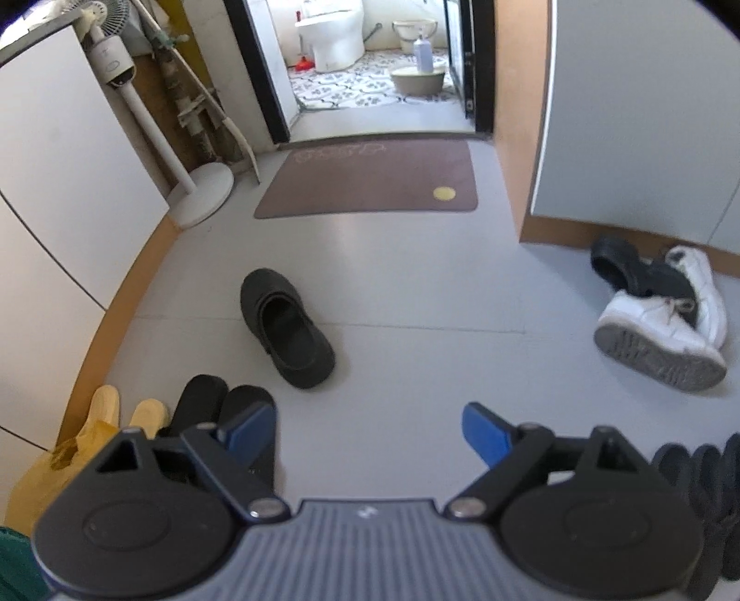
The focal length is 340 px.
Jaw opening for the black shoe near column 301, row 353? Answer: 8.9 centimeters.
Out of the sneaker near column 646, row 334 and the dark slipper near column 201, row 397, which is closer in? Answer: The sneaker.
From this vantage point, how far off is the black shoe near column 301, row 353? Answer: 54.0 centimeters.
